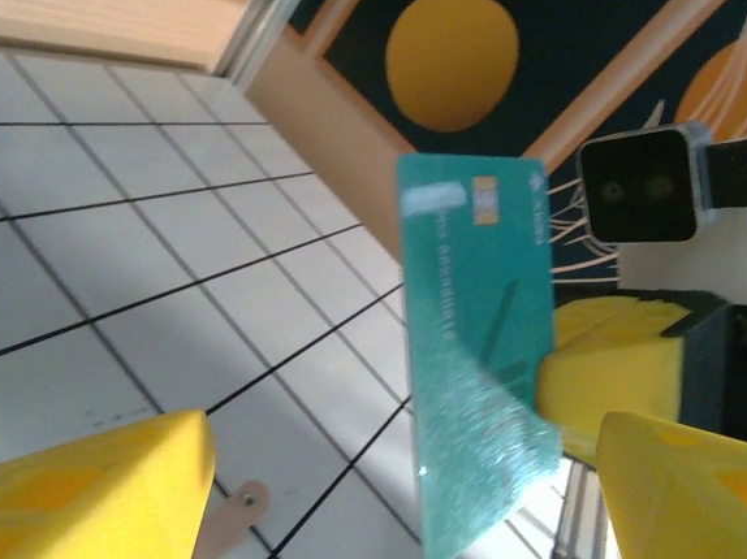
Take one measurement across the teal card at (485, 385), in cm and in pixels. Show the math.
True size: about 8.4 cm
Edge pixels: (470, 157), (495, 523)
Size in pixels = sqrt((495 - 470)^2 + (523 - 157)^2) = 367 px
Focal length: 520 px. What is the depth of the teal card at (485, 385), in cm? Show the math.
Distance = focal length * true size / size in pixels = 520 * 8.4 / 367 = 11.9 cm
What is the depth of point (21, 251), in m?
0.357
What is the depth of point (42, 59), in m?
0.512
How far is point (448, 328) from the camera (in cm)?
10.8
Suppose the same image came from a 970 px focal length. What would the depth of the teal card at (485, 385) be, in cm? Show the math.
Distance = focal length * true size / size in pixels = 970 * 8.4 / 367 = 22.2 cm
